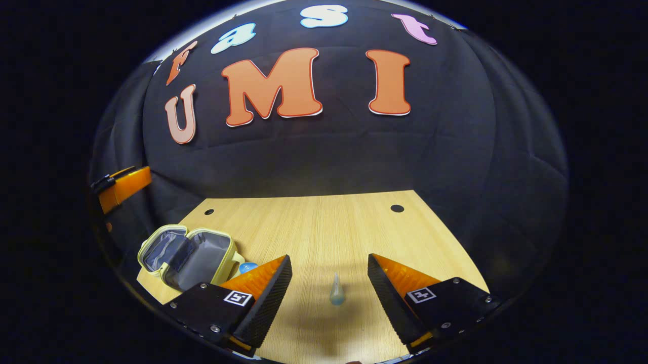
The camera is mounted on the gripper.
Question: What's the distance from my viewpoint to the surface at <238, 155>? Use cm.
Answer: 61.0 cm

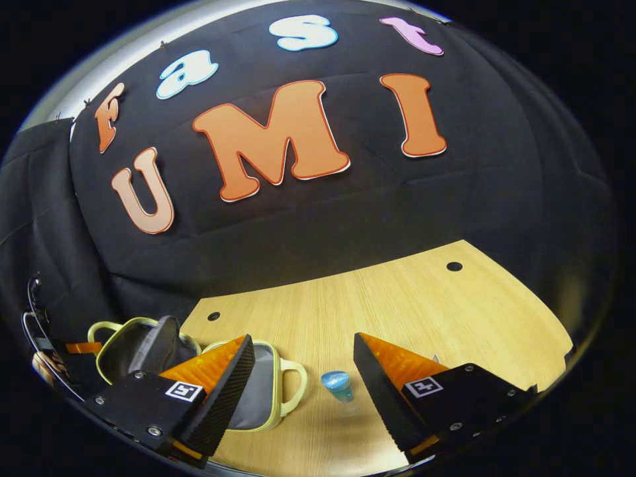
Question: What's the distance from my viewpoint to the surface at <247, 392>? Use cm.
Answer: 30.9 cm

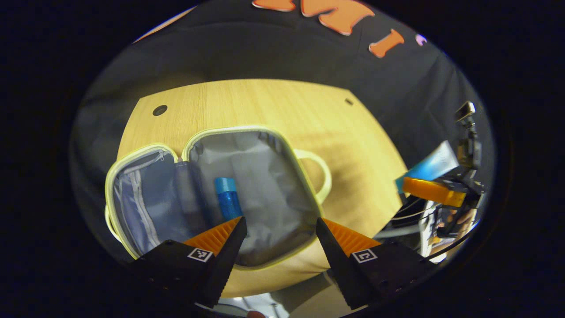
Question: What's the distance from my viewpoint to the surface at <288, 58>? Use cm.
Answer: 39.0 cm

